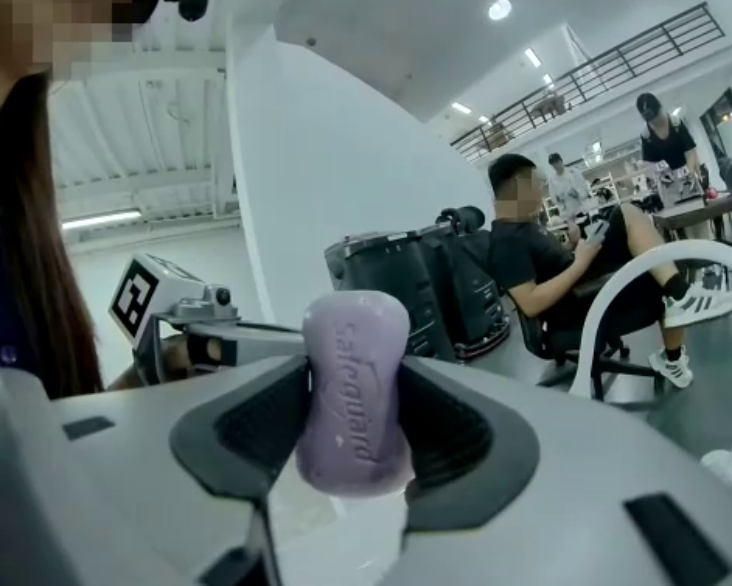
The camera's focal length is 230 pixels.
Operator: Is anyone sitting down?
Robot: Yes, a man in dark clothes is sitting on a chair.
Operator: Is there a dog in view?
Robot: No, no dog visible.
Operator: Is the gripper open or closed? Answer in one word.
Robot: Closed
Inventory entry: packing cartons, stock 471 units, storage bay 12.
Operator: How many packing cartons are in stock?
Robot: 471 units
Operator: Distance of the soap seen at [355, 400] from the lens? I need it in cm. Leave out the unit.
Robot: 9.7
